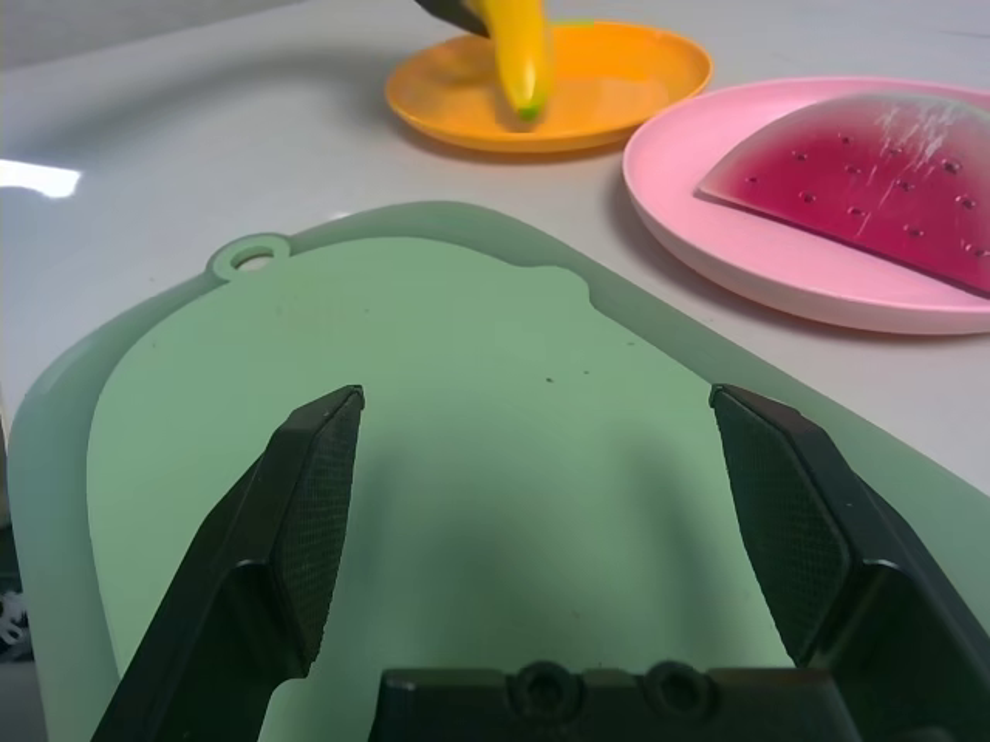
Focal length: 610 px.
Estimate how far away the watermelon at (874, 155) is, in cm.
25.3
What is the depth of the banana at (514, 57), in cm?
33.7
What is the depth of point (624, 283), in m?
0.250
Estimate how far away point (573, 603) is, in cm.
15.8
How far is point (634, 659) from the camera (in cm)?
14.7
